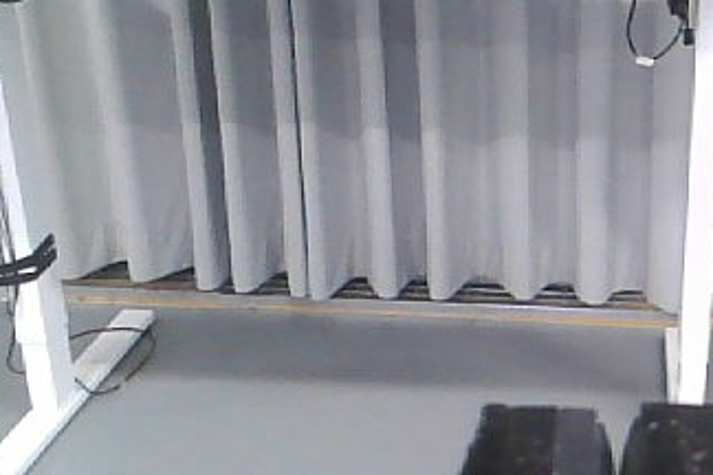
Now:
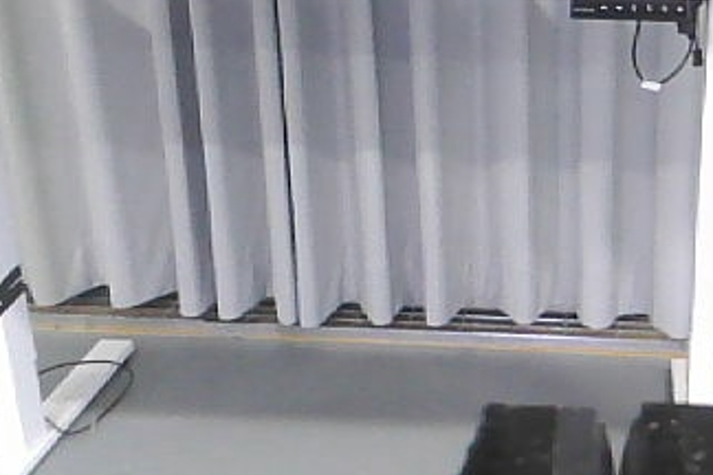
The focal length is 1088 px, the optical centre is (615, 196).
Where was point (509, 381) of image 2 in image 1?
[511, 350]
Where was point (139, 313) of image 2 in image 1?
[158, 286]
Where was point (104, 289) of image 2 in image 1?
[124, 264]
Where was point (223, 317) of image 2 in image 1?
[238, 290]
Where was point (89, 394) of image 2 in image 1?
[115, 358]
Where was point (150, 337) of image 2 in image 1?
[169, 308]
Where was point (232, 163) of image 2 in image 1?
[247, 142]
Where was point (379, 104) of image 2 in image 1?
[387, 86]
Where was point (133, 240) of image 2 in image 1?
[152, 216]
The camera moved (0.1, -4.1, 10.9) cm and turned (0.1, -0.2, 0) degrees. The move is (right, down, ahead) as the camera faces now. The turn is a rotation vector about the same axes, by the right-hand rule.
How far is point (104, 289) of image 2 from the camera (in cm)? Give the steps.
In image 1: (124, 264)
Lens distortion: small
Corrected for the turn = (124, 264) rotated by (-0.1, 0.2, 0) degrees = (129, 266)
Disparity in x = 129 − 104 = 25 px
Pixels from centre = 129 − 615 = -486 px
Depth = (focal length × move right − pixels from centre × move ahead) ÷ disparity = (1088 × 0.1 − (-486) × 10.9) ÷ 25 = (108.8 − (-5297.4)) ÷ 25 = 5406.2 ÷ 25 = 216.2 cm
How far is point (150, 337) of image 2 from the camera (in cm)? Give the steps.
In image 1: (169, 308)
Lens distortion: small
Corrected for the turn = (169, 308) rotated by (-0.1, 0.2, 0) degrees = (173, 310)
Disparity in y = 310 − 337 = -27 px
Pixels from centre = 310 − 196 = 114 px
Depth = (focal length × move down − pixels from centre × move ahead) ÷ disparity = (1088 × (-4.1) − 114 × 10.9) ÷ (-27) = (-4460.8 − 1242.6) ÷ (-27) = -5703.4 ÷ (-27) = 211.2 cm
